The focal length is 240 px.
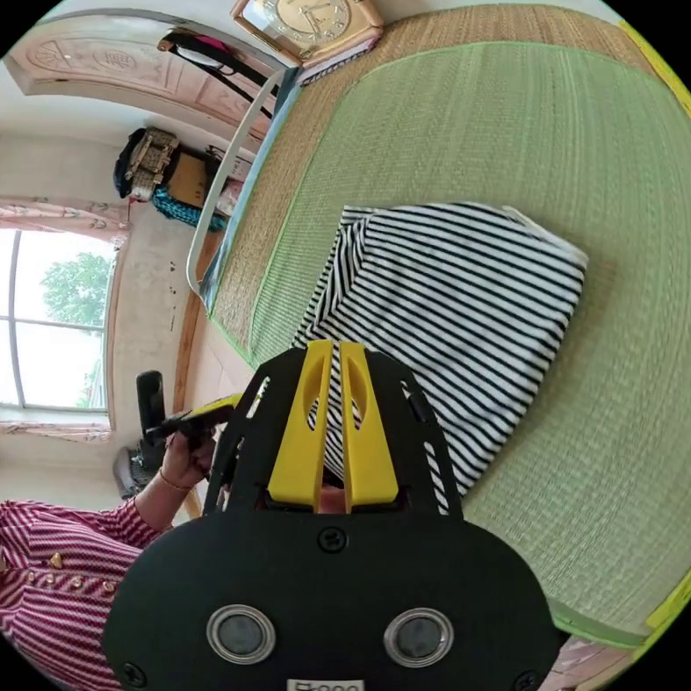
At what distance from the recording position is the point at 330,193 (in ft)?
1.198

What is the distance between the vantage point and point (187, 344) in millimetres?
2355

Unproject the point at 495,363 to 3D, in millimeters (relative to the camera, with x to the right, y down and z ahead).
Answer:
(131, 16, 191)

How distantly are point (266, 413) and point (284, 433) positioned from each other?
1.0cm

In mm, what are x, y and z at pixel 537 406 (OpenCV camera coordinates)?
(160, 49, 164)

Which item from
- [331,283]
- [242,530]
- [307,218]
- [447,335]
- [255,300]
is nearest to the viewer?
[242,530]

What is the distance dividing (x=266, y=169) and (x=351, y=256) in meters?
0.484

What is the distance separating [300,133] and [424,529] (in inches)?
27.66

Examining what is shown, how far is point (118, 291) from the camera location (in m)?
1.698

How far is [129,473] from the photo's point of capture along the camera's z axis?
6.546ft

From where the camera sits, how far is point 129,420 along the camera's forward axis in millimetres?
2200

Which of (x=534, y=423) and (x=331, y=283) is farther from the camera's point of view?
(x=331, y=283)

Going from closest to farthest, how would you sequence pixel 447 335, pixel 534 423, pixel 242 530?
1. pixel 242 530
2. pixel 534 423
3. pixel 447 335

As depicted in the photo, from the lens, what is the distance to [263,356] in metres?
0.417

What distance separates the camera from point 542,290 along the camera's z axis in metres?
0.168

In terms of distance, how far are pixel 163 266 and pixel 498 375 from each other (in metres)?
2.702

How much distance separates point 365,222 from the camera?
295mm

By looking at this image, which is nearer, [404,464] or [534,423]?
[404,464]

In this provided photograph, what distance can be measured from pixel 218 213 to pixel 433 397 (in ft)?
6.638

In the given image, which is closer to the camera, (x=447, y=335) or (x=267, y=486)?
(x=267, y=486)

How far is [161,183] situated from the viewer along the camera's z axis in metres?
1.191

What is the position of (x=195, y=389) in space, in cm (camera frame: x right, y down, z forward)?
(-152.7, 44.5, 219.3)

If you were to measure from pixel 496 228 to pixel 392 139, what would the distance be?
22.6 centimetres
